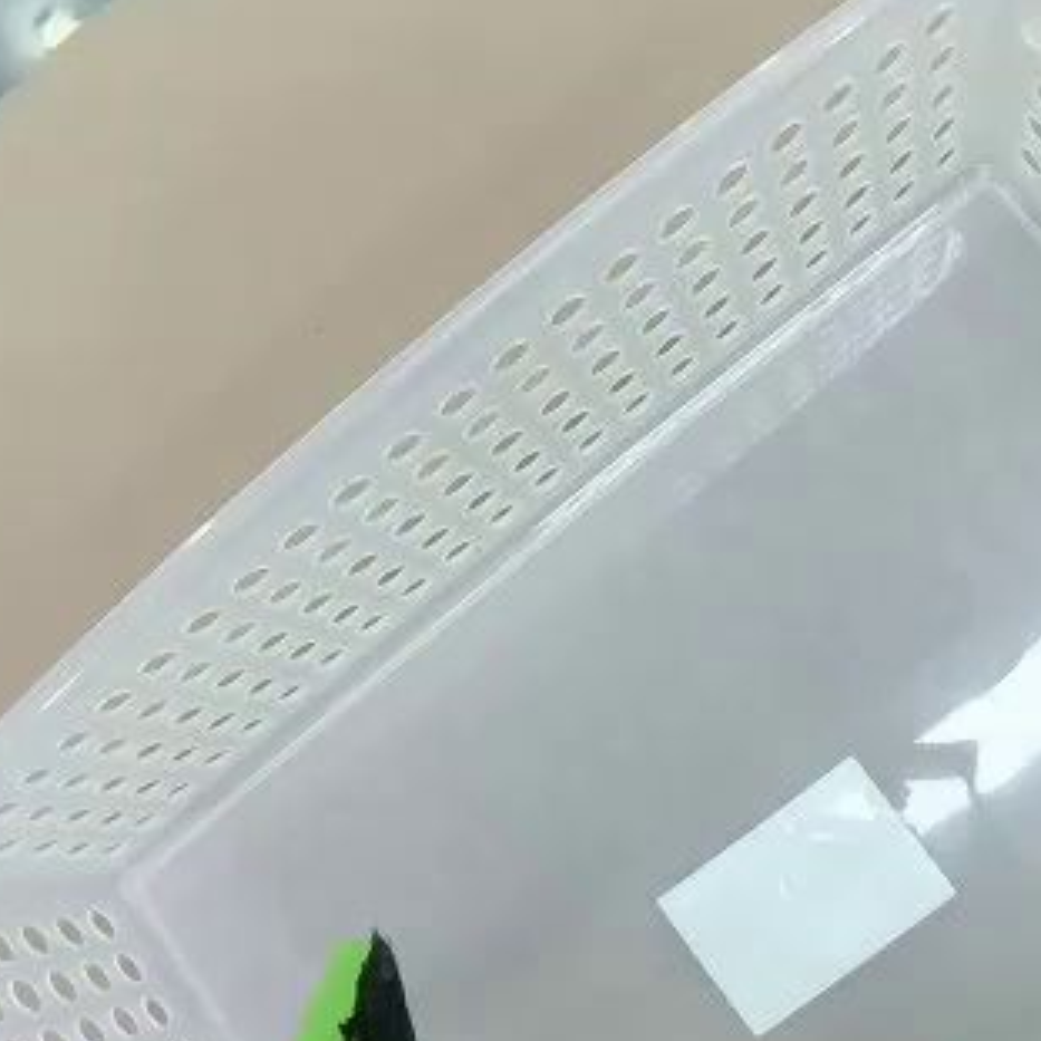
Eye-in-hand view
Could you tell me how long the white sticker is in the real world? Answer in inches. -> 2.0 in.
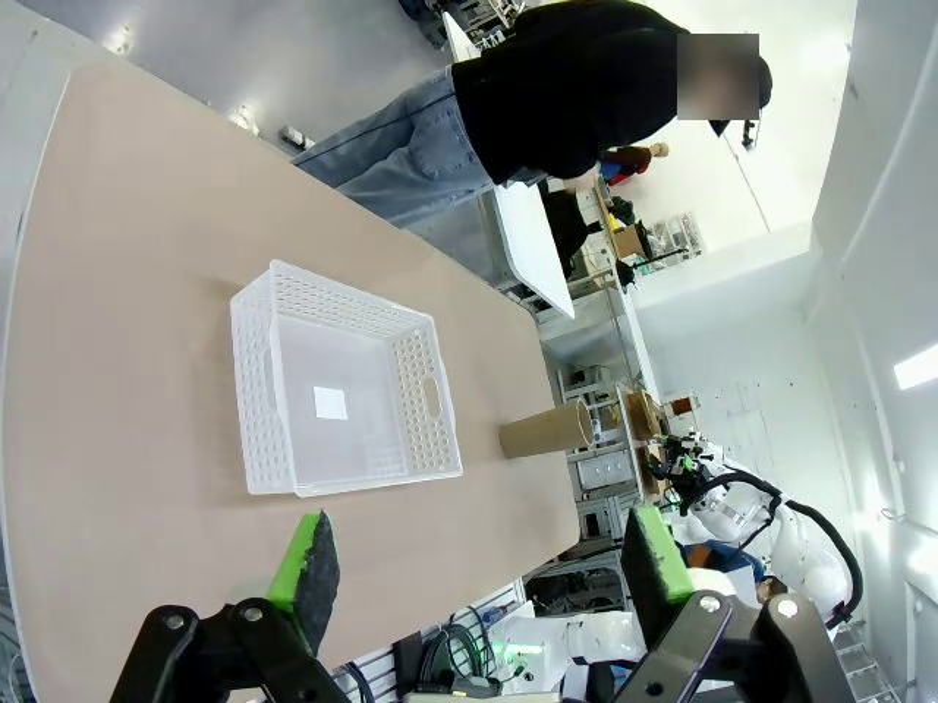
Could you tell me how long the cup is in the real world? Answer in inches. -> 6.7 in.
